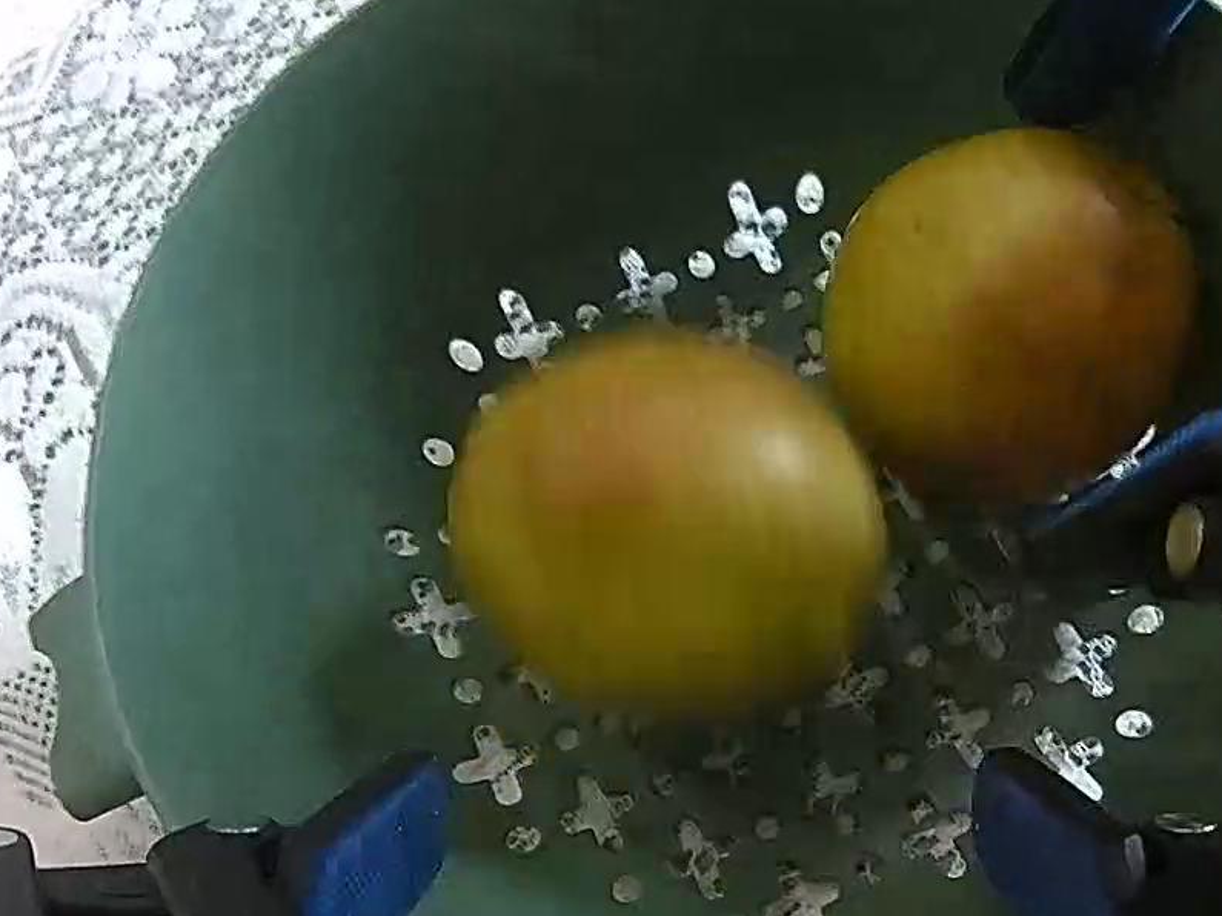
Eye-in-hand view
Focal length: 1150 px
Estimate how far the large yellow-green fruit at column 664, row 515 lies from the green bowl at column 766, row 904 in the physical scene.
8.0 centimetres

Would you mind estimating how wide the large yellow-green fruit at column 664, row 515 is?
6.5 centimetres

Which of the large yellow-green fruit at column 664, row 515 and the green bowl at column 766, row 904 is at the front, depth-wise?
the large yellow-green fruit

